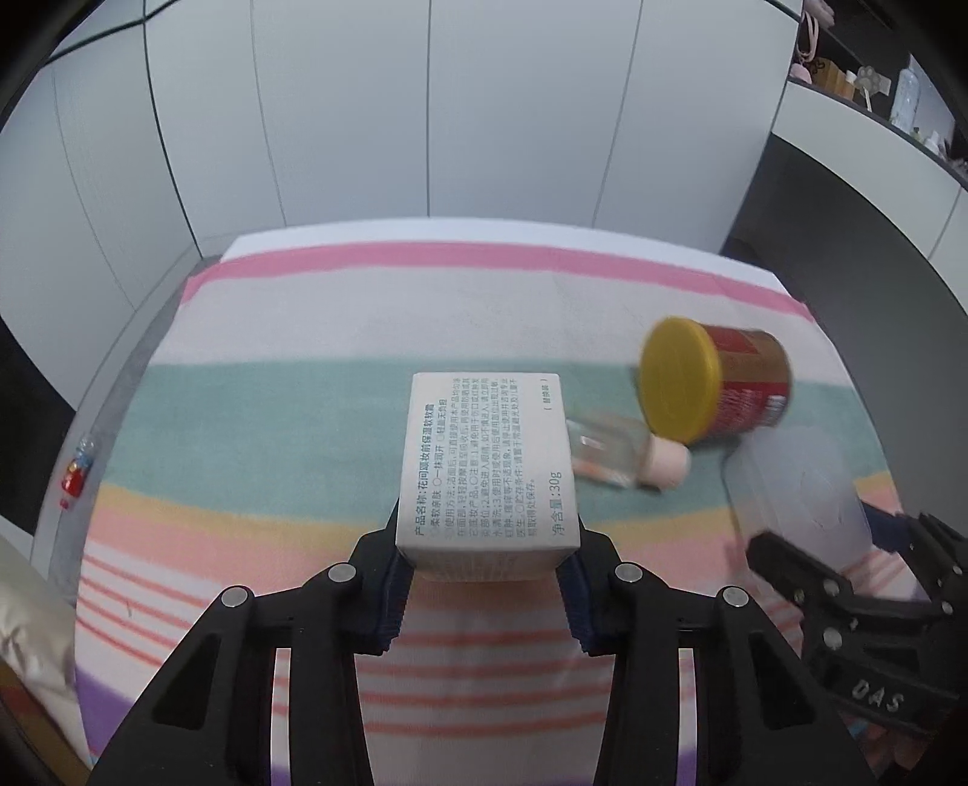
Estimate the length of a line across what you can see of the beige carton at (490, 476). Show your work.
Real size ≈ 4.2 cm
Edge pixels: (401, 476), (573, 476)
Size in pixels = 573 - 401 = 172 px
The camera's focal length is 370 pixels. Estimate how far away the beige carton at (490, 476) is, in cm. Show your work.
Depth = focal length × real size / size in pixels = 370 × 4.2 / 172 = 9.0 cm
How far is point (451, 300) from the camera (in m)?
0.212
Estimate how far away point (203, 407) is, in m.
0.158
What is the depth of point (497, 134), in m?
0.741
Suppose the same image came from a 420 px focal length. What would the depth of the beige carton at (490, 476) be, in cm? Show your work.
Depth = focal length × real size / size in pixels = 420 × 4.2 / 172 = 10.3 cm
